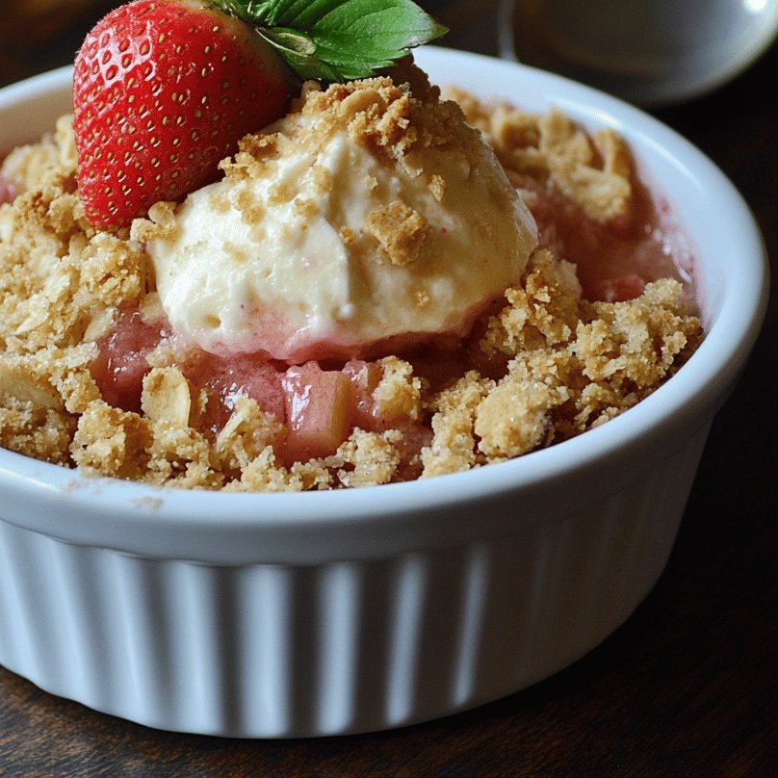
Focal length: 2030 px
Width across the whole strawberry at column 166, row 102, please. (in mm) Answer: 31 mm
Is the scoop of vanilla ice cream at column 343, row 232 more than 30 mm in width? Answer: Yes
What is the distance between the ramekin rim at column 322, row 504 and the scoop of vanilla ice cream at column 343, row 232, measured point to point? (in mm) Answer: 39 mm
